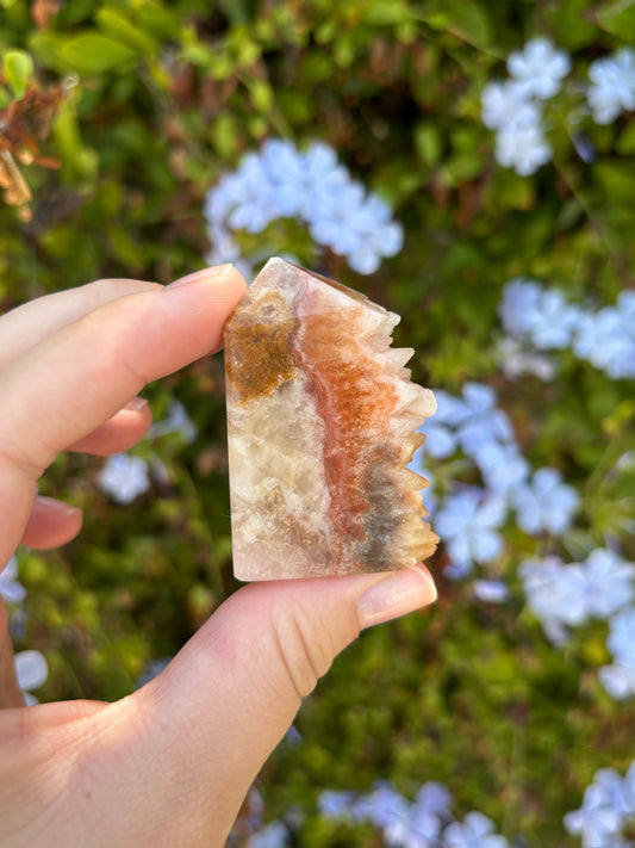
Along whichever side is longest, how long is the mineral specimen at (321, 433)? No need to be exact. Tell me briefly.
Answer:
2 inches or so.
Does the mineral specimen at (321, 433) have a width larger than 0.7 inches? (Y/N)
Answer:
Y
